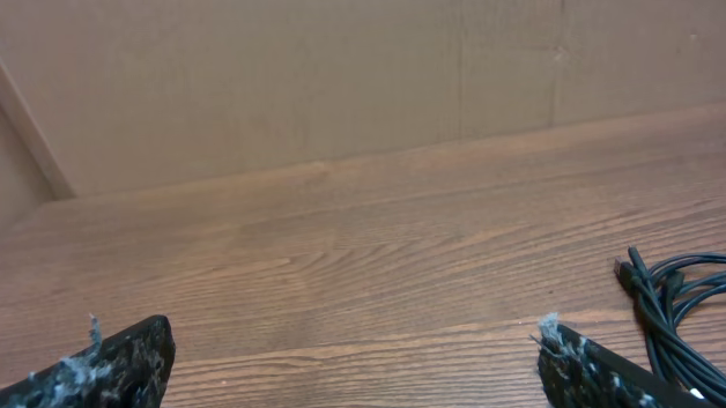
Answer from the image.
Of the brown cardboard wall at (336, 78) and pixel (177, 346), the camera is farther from the brown cardboard wall at (336, 78).
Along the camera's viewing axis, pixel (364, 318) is 318 mm out.
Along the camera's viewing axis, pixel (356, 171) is 571 mm out.
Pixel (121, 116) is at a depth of 583 mm.
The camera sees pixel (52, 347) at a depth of 343 mm.
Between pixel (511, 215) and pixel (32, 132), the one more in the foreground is pixel (511, 215).
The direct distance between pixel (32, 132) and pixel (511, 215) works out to 724 mm.
